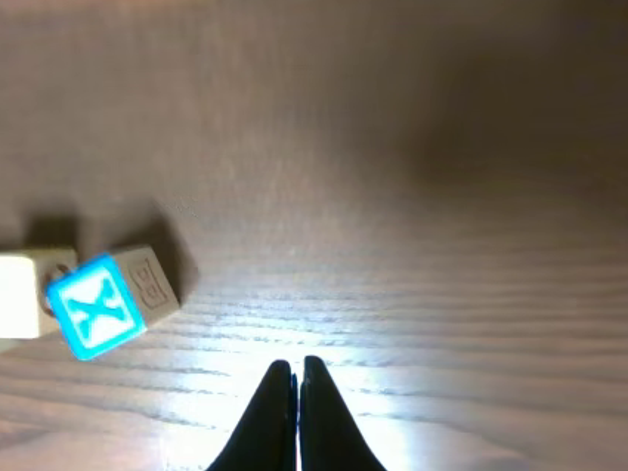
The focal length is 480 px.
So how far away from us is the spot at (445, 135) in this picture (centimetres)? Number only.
17.6
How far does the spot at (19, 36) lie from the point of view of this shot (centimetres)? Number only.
19.6
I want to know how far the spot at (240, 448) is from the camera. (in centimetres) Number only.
6.2
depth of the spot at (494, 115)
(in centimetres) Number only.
17.3
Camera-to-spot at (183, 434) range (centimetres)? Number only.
19.8
